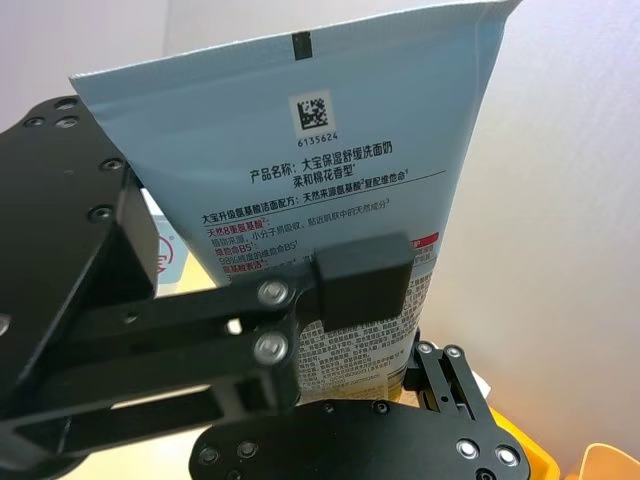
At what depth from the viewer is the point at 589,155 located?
1.022 feet

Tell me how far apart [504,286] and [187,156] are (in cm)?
36.5

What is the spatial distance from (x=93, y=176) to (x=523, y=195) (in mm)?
352

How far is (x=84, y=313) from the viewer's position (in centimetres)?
6.5

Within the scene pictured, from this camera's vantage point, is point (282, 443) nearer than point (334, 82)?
No

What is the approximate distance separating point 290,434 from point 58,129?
0.101 m

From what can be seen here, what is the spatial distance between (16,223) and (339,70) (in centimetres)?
6.5

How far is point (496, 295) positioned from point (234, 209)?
358mm

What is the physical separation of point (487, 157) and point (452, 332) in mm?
184

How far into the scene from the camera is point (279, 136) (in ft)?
0.244

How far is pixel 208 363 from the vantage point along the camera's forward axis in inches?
2.71

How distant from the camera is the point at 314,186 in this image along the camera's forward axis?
0.082m

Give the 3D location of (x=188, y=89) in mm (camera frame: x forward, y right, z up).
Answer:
(67, -23, 26)

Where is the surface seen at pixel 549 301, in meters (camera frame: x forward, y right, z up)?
(0.352, 0.205, -0.056)

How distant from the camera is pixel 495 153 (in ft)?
1.168

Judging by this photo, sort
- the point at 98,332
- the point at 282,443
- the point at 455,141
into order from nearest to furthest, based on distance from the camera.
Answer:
the point at 98,332 → the point at 455,141 → the point at 282,443

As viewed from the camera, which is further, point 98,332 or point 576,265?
point 576,265

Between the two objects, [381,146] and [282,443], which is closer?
[381,146]

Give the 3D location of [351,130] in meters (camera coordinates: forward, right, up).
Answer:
(0.076, 0.006, 0.021)

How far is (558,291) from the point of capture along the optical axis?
1.133ft

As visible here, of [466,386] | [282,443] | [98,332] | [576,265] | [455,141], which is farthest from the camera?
[576,265]

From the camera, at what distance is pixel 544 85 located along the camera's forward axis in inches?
12.65

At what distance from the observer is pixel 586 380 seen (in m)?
0.345
